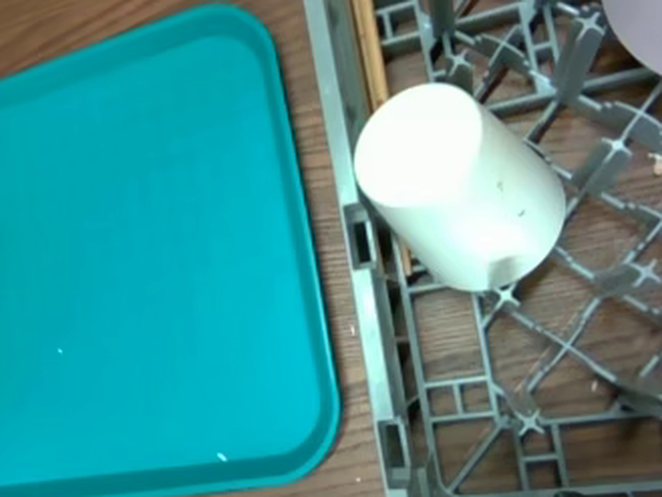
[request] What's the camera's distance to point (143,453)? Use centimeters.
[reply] It's roughly 40.5 cm from the lens.
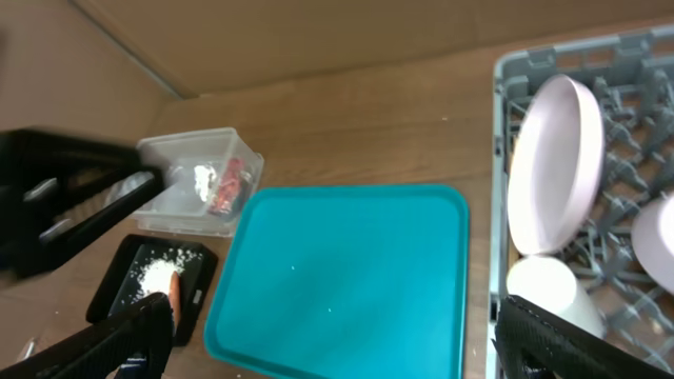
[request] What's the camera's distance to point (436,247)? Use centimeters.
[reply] It's roughly 48.3 cm from the lens.
